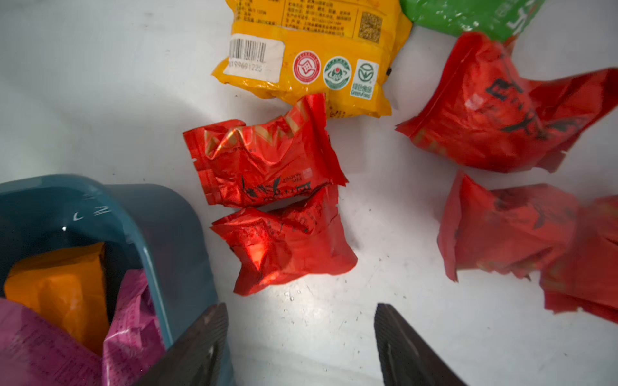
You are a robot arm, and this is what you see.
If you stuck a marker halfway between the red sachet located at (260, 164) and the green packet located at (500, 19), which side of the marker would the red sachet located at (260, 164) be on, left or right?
left
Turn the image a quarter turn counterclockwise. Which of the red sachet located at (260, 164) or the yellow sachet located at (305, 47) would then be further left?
the yellow sachet
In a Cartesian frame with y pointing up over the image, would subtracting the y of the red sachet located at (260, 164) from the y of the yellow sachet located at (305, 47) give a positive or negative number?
positive
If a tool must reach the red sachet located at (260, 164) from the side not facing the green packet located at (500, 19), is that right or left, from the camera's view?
left
